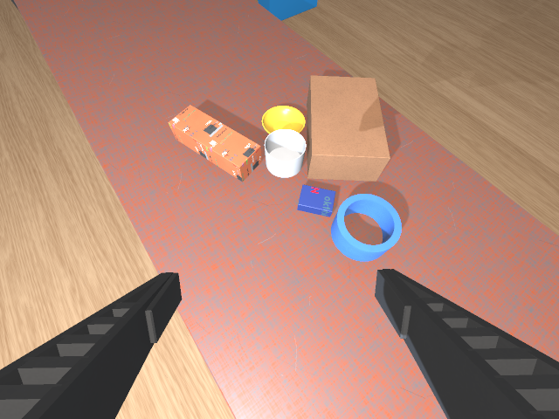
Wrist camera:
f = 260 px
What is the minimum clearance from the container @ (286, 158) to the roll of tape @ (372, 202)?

107 mm

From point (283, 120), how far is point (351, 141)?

174 mm

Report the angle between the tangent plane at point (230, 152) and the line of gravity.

90 deg

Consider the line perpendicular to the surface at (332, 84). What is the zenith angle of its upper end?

0 deg

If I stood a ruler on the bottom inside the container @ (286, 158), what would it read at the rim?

47 mm

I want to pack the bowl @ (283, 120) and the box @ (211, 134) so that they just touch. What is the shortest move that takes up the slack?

50 mm

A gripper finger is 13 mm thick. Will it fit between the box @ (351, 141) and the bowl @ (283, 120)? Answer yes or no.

no

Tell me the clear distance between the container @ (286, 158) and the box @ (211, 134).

7 mm

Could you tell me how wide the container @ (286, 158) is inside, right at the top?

71 mm

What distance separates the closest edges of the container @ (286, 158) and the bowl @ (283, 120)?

7 mm

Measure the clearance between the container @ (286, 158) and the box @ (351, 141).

8 mm

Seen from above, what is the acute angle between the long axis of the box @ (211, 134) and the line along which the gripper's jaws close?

37 deg

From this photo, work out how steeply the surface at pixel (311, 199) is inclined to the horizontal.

0 deg

